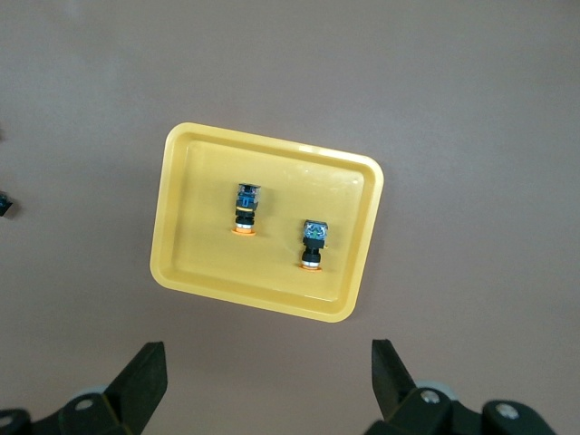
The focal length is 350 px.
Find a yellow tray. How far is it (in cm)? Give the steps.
Pixel: (309, 181)
Endpoints: (159, 200), (368, 243)
Size in the image = sqrt((368 - 159)^2 + (243 - 200)^2) = 213 px
Actual size: about 33.1 cm
Distance = focal length * actual size / size in the image = 350 * 33.1 / 213 = 54.4 cm
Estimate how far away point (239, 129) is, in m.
0.55
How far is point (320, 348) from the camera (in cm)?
58.9
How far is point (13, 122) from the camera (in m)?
0.57
